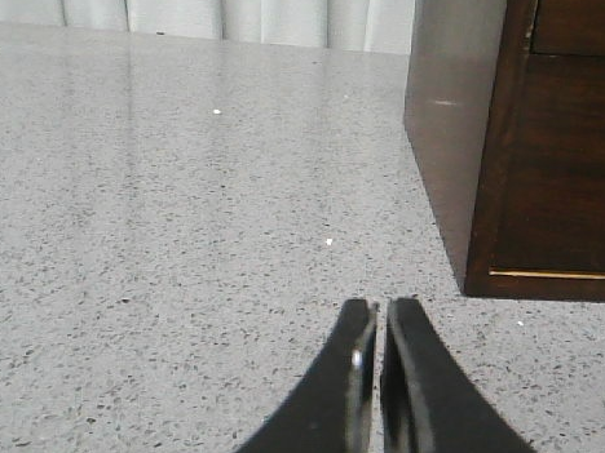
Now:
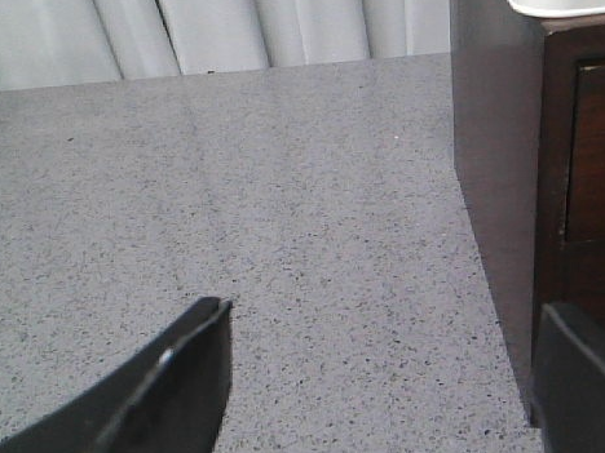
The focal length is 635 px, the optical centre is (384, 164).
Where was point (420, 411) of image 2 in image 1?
[346, 276]
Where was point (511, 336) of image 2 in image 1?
[452, 215]
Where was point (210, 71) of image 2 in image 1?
[159, 32]
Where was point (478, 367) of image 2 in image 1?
[412, 252]
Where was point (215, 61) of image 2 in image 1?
[167, 23]
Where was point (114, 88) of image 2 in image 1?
[54, 29]
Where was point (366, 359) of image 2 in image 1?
[292, 235]
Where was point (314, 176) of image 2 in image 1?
[257, 111]
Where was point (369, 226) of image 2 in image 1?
[309, 149]
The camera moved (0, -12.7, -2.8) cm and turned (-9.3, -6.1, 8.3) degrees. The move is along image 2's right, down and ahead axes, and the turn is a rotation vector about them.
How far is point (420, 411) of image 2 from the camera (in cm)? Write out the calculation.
Match in image 1: (346, 276)
Lens distortion: small
Without the rotation = (346, 276) rotated by (9.3, 6.1, -8.3) degrees = (423, 171)
Shift in y = 171 − 411 = -240 px
Pixels from centre = 171 − 164 = 7 px
Depth = (focal length × move down − pixels from centre × move ahead) ÷ shift = (635 × (-12.7) − 7 × (-2.8)) ÷ (-240) = (-8064.5 − (-19.6)) ÷ (-240) = -8044.9 ÷ (-240) = 33.5 cm
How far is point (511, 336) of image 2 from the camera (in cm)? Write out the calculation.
Match in image 1: (452, 215)
Lens distortion: small
Without the rotation = (452, 215) rotated by (9.3, 6.1, -8.3) degrees = (521, 96)
Shift in y = 96 − 336 = -240 px
Pixels from centre = 96 − 164 = -68 px
Depth = (focal length × move down − pixels from centre × move ahead) ÷ shift = (635 × (-12.7) − (-68) × (-2.8)) ÷ (-240) = (-8064.5 − 190.4) ÷ (-240) = -8254.9 ÷ (-240) = 34.4 cm
